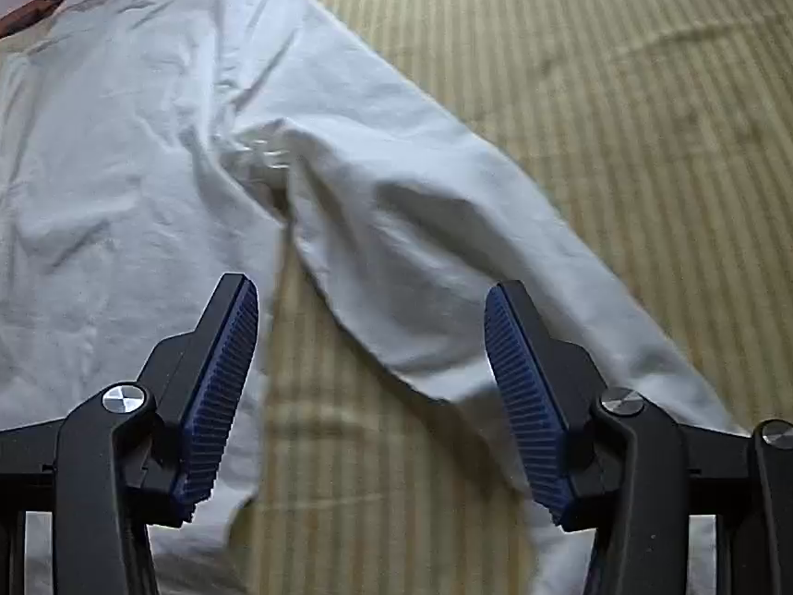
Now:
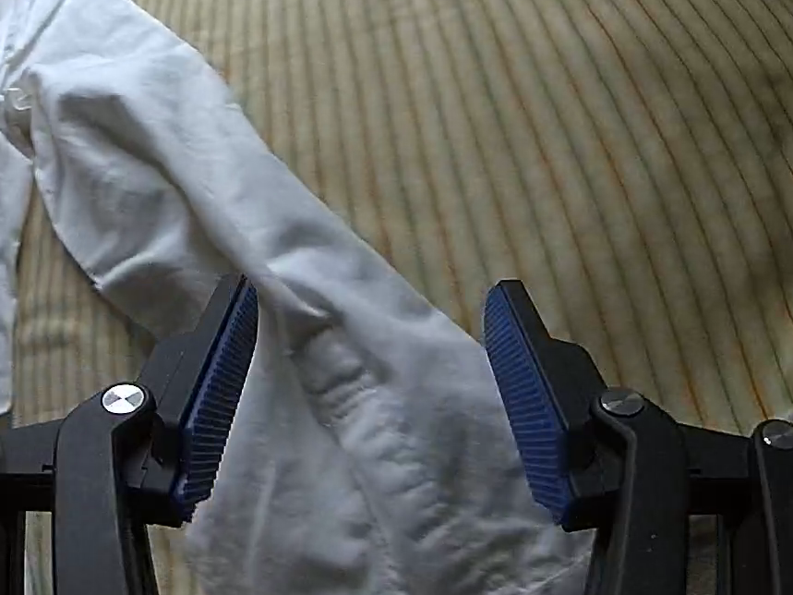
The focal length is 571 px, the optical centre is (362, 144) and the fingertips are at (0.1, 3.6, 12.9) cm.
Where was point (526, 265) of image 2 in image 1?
out of view
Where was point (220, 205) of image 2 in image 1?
[579, 329]
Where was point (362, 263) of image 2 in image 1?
[698, 390]
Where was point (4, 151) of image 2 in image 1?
[244, 207]
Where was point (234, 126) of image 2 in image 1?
[572, 246]
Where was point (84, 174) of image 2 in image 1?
[410, 273]
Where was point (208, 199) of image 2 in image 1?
[566, 321]
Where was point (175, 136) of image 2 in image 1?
[519, 250]
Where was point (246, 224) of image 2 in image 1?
[607, 349]
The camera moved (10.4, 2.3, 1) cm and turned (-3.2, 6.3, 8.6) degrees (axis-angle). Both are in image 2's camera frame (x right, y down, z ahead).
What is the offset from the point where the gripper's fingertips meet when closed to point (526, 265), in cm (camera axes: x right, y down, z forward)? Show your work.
Match in image 1: out of view, so can't triangulate
Estimated depth ≈ 15.3 cm
Right of the camera ≈ 4.6 cm
Down from the camera ≈ 3.4 cm
From the fingertips = (right, down, depth) - fingertips = (4.6, 3.4, 15.3) - (0.1, 3.6, 12.9) = (4.5, -0.2, 2.4) cm
Between the fingers? no
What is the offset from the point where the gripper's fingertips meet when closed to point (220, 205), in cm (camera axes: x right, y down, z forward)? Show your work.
Match in image 1: (579, 329)
Lens distortion: too large to triangulate
Estimated depth ≈ 17.2 cm
Right of the camera = (x - centre x) · depth / focal length = (220 - 362) · 17.2 / 571 = -4.3 cm
Down from the camera = (y - centre y) · depth / focal length = (205 - 144) · 17.2 / 571 = 1.8 cm
From the fingertips = (right, down, depth) - fingertips = (-4.3, 1.8, 17.2) - (0.1, 3.6, 12.9) = (-4.4, -1.8, 4.3) cm
Between the fingers? no
